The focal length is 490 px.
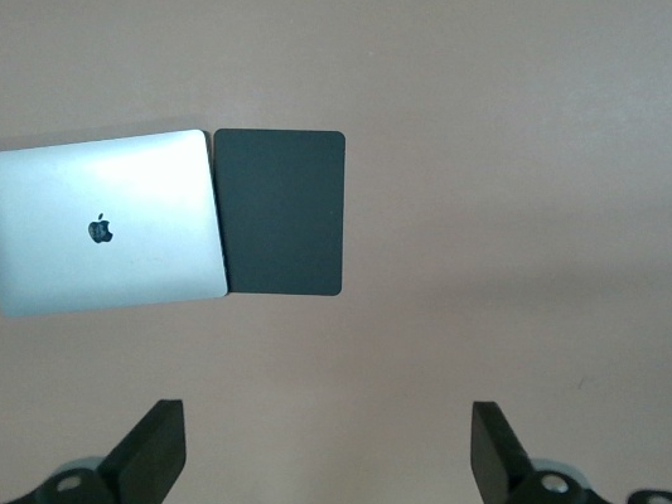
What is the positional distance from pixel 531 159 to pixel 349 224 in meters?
0.24

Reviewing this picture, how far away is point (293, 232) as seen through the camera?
62.3cm

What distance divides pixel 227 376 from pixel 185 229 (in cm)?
20.3

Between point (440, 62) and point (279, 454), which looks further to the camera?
point (279, 454)

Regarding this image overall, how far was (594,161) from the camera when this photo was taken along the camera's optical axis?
59.0 centimetres

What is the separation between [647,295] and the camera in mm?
614

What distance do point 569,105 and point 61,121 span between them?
63.0cm

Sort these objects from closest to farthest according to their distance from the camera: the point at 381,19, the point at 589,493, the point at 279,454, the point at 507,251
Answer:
the point at 589,493, the point at 381,19, the point at 507,251, the point at 279,454

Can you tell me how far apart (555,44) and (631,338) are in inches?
15.31

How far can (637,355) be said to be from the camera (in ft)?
2.06

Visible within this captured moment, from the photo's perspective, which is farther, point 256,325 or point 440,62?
point 256,325

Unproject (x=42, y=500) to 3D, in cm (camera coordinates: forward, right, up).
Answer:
(10.3, -6.0, -5.1)

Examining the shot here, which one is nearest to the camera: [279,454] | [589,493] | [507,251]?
[589,493]

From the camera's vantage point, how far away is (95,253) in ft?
2.08

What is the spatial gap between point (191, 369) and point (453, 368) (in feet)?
1.15

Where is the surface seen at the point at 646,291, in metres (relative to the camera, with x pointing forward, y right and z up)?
(0.613, 0.403, -0.052)

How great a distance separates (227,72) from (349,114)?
157 millimetres

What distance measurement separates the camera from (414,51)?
1.904ft

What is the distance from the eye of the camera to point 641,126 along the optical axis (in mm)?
580

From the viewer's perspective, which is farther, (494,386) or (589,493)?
(494,386)

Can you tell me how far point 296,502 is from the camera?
0.69 metres

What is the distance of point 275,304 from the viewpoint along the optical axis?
642 millimetres

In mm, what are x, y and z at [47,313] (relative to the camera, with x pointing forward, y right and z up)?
(653, -377, -80)
